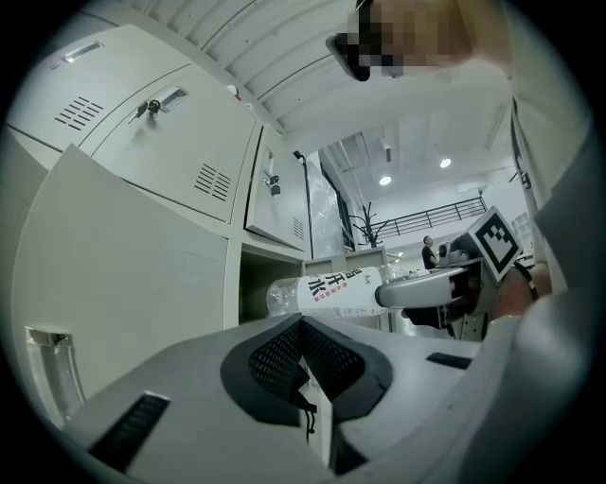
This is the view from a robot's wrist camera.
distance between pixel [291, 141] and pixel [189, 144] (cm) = 141.3
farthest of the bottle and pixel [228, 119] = pixel [228, 119]
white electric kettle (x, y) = Can't see any white electric kettle
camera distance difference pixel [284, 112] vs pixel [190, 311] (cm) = 98.6
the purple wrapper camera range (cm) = Not in view
